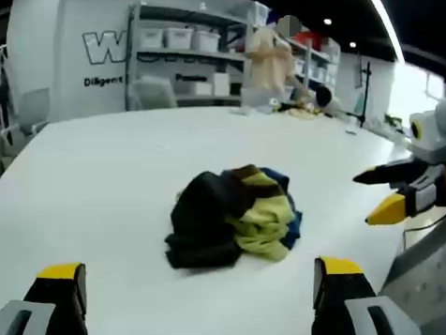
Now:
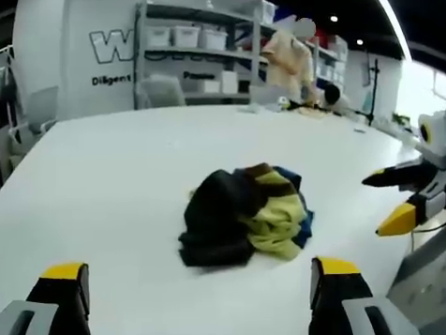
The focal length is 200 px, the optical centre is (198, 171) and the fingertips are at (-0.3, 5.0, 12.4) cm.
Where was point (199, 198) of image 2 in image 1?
[186, 200]
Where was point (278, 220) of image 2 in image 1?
[266, 222]
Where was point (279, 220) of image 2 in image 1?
[267, 221]
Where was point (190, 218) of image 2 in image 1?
[177, 219]
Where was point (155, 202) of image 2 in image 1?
[143, 204]
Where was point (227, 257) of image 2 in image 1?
[214, 259]
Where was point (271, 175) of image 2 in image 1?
[258, 177]
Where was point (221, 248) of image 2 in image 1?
[208, 249]
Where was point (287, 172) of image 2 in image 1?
[274, 173]
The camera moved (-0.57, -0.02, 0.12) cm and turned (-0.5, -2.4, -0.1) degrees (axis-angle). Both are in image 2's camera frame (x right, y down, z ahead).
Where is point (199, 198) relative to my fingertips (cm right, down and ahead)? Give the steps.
Same point in image 1: (186, 200)
Lens distortion: small
With the camera's turn undone = (186, 200) rotated by (0.5, 2.4, 0.1) degrees = (194, 198)
Parallax in x = 194 - 199 = -5 px, too small to triangulate
Depth by eye: about 24.6 cm
Right of the camera = (x - centre x) * depth / focal length = (199 - 198) * 24.6 / 200 = 0.1 cm
Down from the camera = (y - centre y) * depth / focal length = (198 - 171) * 24.6 / 200 = 3.3 cm
From the fingertips = (right, down, depth) - fingertips = (0.1, 3.3, 24.6) - (-0.3, 5.0, 12.4) = (0.4, -1.7, 12.2) cm
Would the fingertips close on that exact spot? no
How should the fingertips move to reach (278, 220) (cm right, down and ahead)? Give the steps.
Same point in image 1: (266, 222)
Lens distortion: small
With the camera's turn undone = (266, 222) rotated by (0.5, 2.4, 0.1) degrees = (275, 221)
Parallax in x = 275 - 278 = -3 px, too small to triangulate
Depth by eye: about 22.3 cm
Right of the camera: about 9.7 cm
Down from the camera: about 6.0 cm
From the fingertips = (right, down, depth) - fingertips = (9.7, 6.0, 22.3) - (-0.3, 5.0, 12.4) = (10.0, 1.0, 9.9) cm
Would the fingertips close on that exact spot? no
